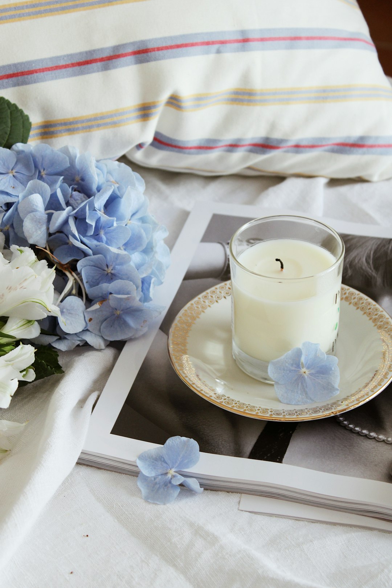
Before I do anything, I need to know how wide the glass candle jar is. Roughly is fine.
That'd be about 7 centimetres.
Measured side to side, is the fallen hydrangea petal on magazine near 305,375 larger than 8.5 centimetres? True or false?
false
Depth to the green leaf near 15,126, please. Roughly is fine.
Roughly 56 centimetres.
